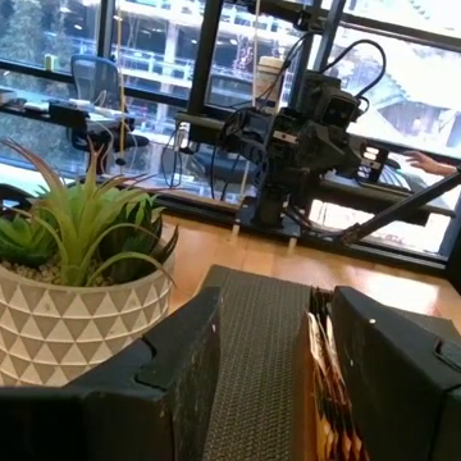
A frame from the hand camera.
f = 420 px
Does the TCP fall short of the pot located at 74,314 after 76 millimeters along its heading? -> yes
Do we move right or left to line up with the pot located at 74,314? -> left
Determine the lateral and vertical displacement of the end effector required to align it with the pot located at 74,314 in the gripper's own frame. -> 118 millimeters left / 82 millimeters down
